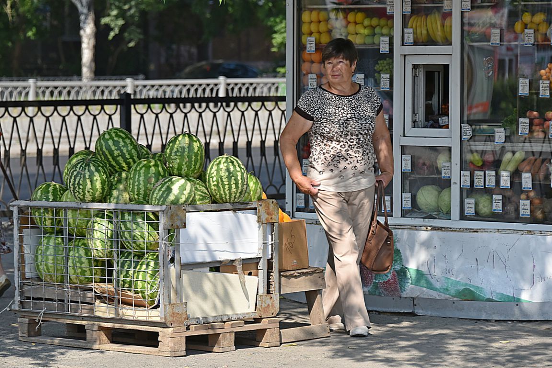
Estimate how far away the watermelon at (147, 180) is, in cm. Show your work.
Opposite edges: (159, 160), (130, 201)
Physical size: about 28.6 cm
Size in pixels = sqrt((159 - 130)^2 + (201 - 160)^2) = 50 px
Focal length: about 1870 px
Depth = focal length * physical size / size in pixels = 1870 * 28.6 / 50 = 1069.6 cm
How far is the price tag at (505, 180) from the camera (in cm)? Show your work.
Opposite edges: (505, 171), (505, 188)
Physical size: about 12.1 cm
Size in pixels = 188 - 171 = 17 px
Depth = focal length * physical size / size in pixels = 1870 * 12.1 / 17 = 1331.0 cm
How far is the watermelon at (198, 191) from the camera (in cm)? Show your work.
Opposite edges: (196, 178), (202, 204)
Physical size: about 15.3 cm
Size in pixels = sqrt((202 - 196)^2 + (204 - 178)^2) = 27 px
Depth = focal length * physical size / size in pixels = 1870 * 15.3 / 27 = 1059.7 cm
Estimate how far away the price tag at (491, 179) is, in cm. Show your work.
Opposite edges: (490, 170), (490, 188)
Physical size: about 12.2 cm
Size in pixels = 188 - 170 = 18 px
Depth = focal length * physical size / size in pixels = 1870 * 12.2 / 18 = 1267.4 cm
